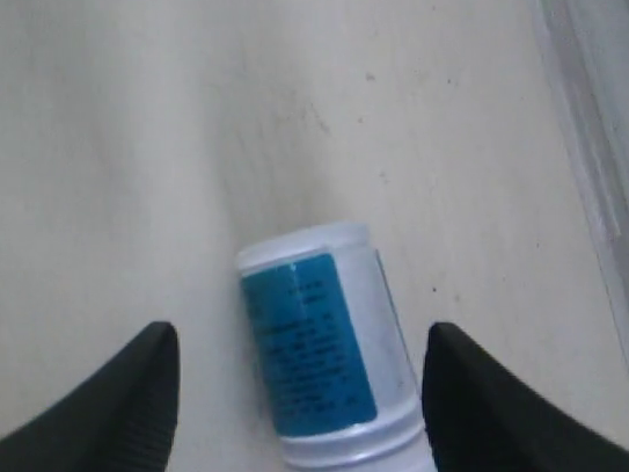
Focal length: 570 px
Input: How far away from the viewer does the point at <491, 292> sit, in centimetres? Say it as you would aloud.
Output: nineteen centimetres
Input: What's the depth of the point at <377, 99> in this frame, in centimetres? Say it as you would aloud.
Output: nineteen centimetres
Input: Which one is closer up, the point at <244, 22> or the bottle?
Output: the bottle
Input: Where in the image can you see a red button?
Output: no red button in view
